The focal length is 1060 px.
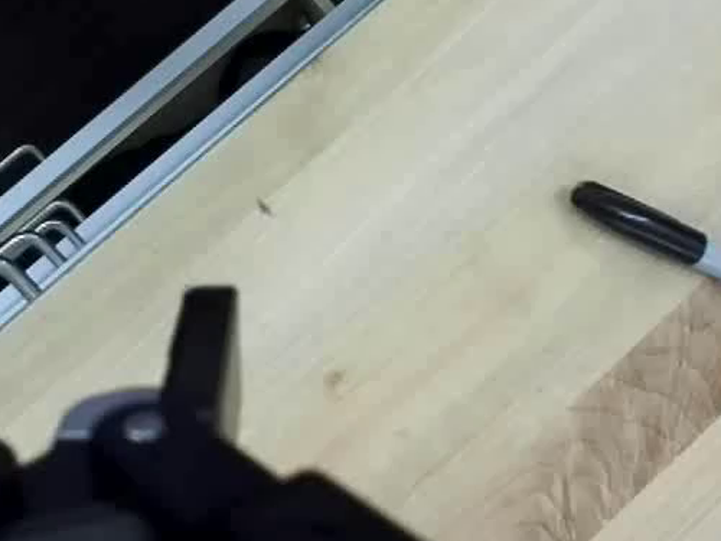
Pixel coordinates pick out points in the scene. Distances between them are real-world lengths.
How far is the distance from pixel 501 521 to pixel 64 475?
0.29 metres

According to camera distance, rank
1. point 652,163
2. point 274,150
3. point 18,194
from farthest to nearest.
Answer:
point 18,194
point 652,163
point 274,150

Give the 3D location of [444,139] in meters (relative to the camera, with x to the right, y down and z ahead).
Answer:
(0.029, -0.046, 0.364)

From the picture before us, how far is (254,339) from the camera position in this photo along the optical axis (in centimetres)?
35.8

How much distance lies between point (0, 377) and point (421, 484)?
0.483 ft

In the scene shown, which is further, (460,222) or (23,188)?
(23,188)

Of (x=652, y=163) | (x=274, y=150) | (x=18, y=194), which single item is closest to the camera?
(x=274, y=150)

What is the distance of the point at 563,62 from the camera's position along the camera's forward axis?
37.0 centimetres

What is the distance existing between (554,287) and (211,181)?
0.415 feet

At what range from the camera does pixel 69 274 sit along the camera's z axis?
13.56 inches

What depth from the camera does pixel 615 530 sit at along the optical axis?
390mm

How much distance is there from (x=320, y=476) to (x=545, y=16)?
29.6cm

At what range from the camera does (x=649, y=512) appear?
0.39 metres

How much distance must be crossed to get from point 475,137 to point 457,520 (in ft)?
0.44

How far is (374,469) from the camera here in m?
0.37

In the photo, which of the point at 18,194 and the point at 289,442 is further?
the point at 18,194

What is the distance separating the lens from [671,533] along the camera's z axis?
1.294ft

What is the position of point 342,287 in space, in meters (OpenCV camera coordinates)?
(-0.006, 0.006, 0.362)

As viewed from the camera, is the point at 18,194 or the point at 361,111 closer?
the point at 361,111

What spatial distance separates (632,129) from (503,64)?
5.3 cm

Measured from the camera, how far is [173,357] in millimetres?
135

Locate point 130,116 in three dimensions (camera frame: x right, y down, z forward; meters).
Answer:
(-0.208, -0.140, 0.944)

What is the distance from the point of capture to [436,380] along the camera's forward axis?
0.37 metres
